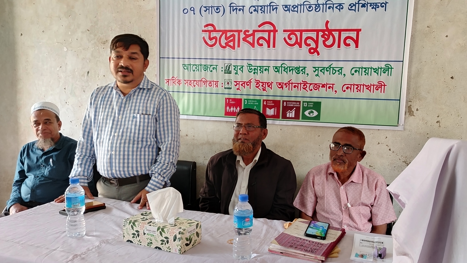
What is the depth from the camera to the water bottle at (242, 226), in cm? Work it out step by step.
Opposite edges: (243, 193), (242, 259)
Physical size across the line of sight ≈ 21.8 cm
Apparent size = √((243 − 242)² + (259 − 193)²) = 66 px
Focal length ≈ 380 px
Distance from the camera = focal length × physical size / apparent size = 380 × 21.8 / 66 = 125.5 cm
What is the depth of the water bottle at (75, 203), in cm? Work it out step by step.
Opposite edges: (74, 177), (75, 237)
Physical size across the line of sight ≈ 22.0 cm
Apparent size = √((75 − 74)² + (237 − 177)²) = 60 px
Distance from the camera = focal length × physical size / apparent size = 380 × 22.0 / 60 = 139.3 cm
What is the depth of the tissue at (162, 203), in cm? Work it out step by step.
Opposite edges: (161, 188), (172, 224)
Physical size across the line of sight ≈ 13.0 cm
Apparent size = √((172 − 161)² + (224 − 188)²) = 38 px
Distance from the camera = focal length × physical size / apparent size = 380 × 13.0 / 38 = 130.0 cm
